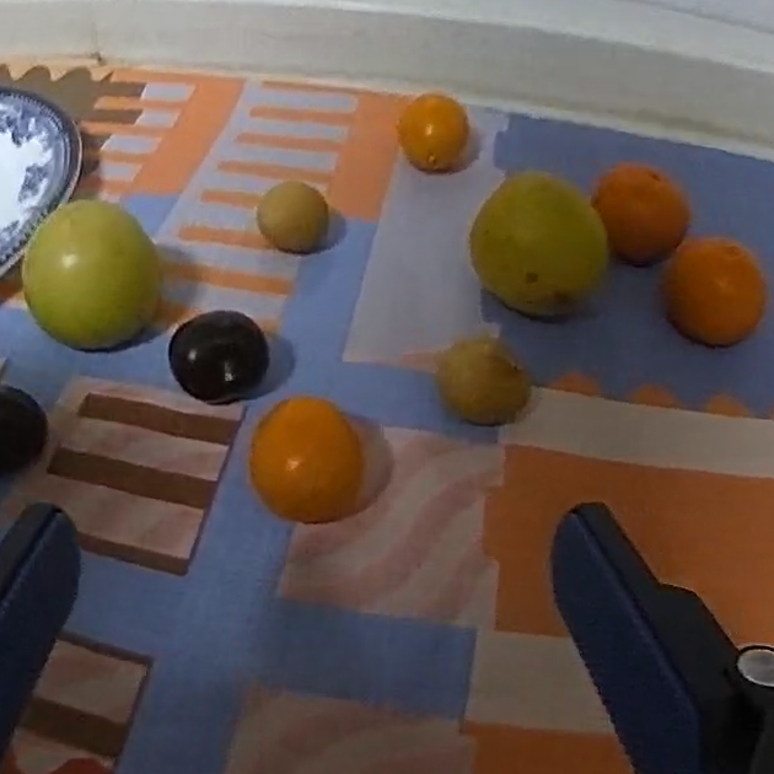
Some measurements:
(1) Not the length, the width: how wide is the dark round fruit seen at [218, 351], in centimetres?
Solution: 3.1 cm wide.
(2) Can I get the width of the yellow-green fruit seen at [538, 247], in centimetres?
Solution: I'd put it at 4.7 cm.
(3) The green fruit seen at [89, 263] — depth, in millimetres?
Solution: Its depth is about 233 mm.
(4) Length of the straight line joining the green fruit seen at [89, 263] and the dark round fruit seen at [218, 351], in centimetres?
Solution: It comes to 5.1 cm.
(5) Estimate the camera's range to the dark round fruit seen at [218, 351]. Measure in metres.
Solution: The dark round fruit seen at [218, 351] sits about 0.225 m away.
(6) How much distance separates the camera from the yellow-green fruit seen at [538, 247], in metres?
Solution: The camera is 0.240 m from the yellow-green fruit seen at [538, 247].
